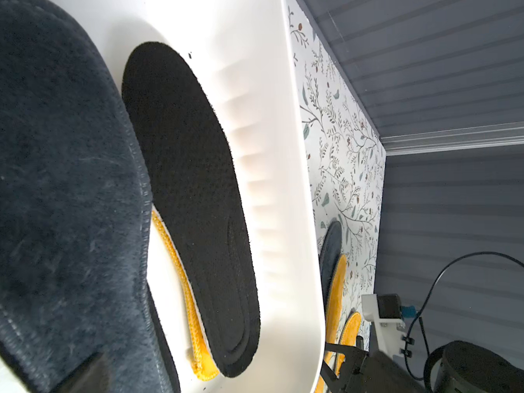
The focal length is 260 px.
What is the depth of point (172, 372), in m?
0.17
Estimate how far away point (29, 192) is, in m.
0.11
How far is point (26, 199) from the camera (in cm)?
10.8
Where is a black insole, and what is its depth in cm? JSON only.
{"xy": [180, 135], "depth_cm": 17.3}
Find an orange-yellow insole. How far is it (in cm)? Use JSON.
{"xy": [354, 321], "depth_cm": 55.1}
